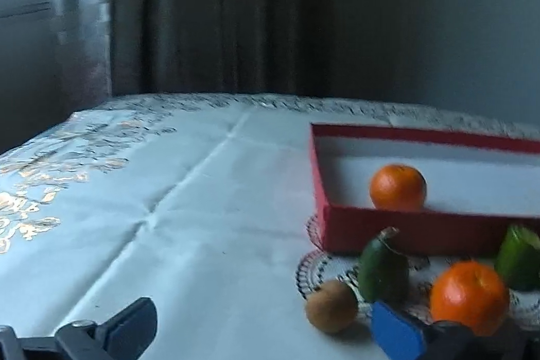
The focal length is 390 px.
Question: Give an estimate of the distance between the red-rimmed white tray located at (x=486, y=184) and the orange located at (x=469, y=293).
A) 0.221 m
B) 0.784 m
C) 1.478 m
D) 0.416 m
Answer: A)

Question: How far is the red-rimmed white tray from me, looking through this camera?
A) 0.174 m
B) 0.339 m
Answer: B)

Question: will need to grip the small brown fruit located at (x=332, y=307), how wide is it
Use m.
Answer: 0.026 m.

